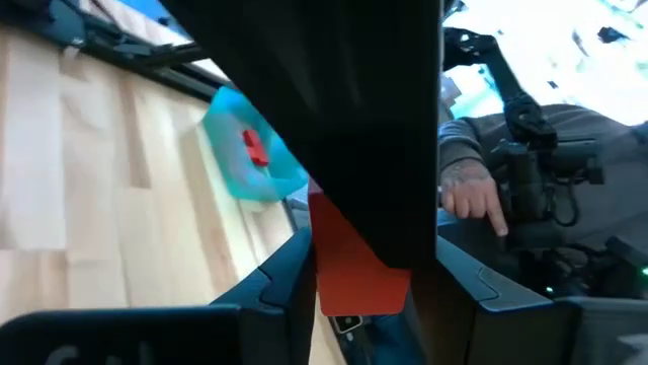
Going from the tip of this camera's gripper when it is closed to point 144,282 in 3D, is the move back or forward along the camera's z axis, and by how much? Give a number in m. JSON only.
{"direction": "forward", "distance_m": 0.214}

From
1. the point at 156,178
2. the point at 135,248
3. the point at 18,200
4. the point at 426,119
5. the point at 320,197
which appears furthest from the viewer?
the point at 156,178

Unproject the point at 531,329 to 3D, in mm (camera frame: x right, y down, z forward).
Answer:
(29, 20, 46)

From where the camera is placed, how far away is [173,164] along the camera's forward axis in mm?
444

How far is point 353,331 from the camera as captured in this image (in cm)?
47.1

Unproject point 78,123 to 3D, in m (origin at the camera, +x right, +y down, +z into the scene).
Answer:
(-0.286, -0.072, 0.373)

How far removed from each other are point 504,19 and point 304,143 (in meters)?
4.54

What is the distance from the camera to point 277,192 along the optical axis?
0.54 m

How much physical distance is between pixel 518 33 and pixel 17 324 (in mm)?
4502

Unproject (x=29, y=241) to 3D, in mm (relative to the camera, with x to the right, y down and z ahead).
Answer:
(-250, 47, 273)

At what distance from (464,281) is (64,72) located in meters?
0.51

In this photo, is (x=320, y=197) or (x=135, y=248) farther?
(x=135, y=248)

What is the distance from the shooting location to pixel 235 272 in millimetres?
415

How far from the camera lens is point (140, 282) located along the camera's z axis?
320 mm

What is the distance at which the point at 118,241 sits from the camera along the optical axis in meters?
0.33

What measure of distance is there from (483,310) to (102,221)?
1.217ft

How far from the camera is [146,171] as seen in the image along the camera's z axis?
1.326 feet

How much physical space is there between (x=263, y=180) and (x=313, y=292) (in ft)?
1.32

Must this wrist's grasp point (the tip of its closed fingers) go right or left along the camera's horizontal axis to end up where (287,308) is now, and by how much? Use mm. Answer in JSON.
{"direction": "left", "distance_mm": 18}

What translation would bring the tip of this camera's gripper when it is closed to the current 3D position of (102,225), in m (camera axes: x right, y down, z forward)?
(-0.235, 0.021, 0.216)

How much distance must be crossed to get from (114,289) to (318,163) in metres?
0.32

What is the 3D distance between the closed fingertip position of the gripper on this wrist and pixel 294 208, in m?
0.50

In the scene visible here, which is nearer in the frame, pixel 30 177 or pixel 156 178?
pixel 30 177

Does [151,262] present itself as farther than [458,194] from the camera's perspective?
No

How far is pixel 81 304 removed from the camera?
0.896 ft

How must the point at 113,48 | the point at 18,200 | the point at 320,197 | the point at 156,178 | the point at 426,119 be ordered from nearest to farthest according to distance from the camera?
the point at 426,119, the point at 320,197, the point at 18,200, the point at 156,178, the point at 113,48

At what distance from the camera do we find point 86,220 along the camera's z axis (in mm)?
317
